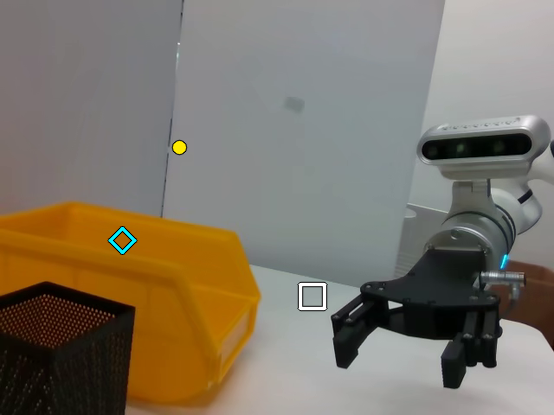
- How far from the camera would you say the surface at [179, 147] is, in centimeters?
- Somewhere near 87.7 centimetres.
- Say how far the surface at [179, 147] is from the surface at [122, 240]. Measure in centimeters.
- Roughly 36.7 centimetres in a straight line.
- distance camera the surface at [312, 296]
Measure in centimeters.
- Roughly 72.8 centimetres.
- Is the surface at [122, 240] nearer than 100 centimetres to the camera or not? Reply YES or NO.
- YES
